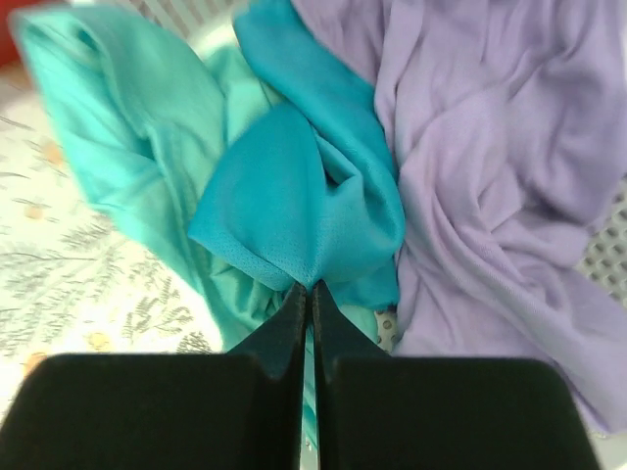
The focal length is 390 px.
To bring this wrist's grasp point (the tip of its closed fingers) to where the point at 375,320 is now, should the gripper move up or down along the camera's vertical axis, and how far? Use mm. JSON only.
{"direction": "down", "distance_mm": 32}

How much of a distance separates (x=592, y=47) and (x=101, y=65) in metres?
0.231

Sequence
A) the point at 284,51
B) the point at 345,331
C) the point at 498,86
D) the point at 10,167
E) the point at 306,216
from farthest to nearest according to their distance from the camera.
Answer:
1. the point at 10,167
2. the point at 284,51
3. the point at 498,86
4. the point at 306,216
5. the point at 345,331

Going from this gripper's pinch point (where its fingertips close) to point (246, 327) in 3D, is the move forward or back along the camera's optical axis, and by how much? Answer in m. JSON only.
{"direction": "forward", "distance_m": 0.023}

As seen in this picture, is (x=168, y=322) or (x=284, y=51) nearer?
(x=284, y=51)

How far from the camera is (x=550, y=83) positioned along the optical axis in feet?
0.653

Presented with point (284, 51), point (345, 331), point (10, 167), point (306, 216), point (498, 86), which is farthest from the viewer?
point (10, 167)

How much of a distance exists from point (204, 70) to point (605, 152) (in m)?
0.213

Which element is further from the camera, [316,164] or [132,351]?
[132,351]

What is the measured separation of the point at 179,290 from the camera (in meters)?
0.262

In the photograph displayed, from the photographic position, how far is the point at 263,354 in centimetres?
7.8

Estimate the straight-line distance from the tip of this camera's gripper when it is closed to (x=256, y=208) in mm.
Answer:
42

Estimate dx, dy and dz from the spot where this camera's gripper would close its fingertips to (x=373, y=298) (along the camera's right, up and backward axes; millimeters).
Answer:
(34, -13, -61)

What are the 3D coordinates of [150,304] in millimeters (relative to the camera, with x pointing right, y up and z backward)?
(-112, -44, -262)

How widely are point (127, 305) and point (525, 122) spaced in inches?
10.52

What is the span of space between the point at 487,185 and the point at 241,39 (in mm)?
158

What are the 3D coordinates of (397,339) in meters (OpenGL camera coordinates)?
(0.054, -0.065, -0.250)

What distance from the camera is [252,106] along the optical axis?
207mm

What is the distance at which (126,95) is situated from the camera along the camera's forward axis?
17.0cm

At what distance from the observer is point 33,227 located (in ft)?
0.840

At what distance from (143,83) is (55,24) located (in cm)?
3.7

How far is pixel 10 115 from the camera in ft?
0.828

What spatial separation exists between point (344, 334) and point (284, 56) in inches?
6.86

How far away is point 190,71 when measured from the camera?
19.2 centimetres

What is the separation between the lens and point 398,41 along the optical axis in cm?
20.2

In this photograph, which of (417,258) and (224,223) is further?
(417,258)

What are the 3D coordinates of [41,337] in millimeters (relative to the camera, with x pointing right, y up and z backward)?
(-186, -67, -259)
